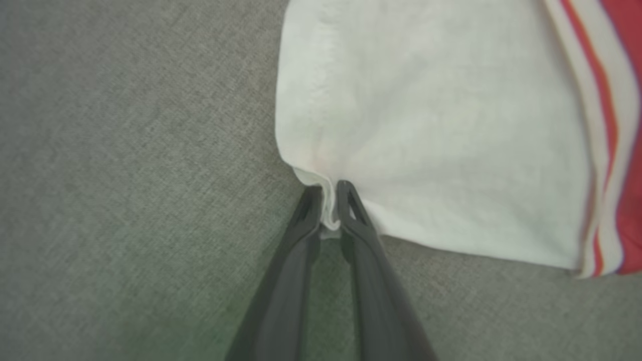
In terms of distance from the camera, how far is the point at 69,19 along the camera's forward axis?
8.8 cm

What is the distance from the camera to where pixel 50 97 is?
0.087m

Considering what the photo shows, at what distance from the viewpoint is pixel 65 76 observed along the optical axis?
0.088 meters

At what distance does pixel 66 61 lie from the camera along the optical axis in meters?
0.088

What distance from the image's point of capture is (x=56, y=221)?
0.084 m
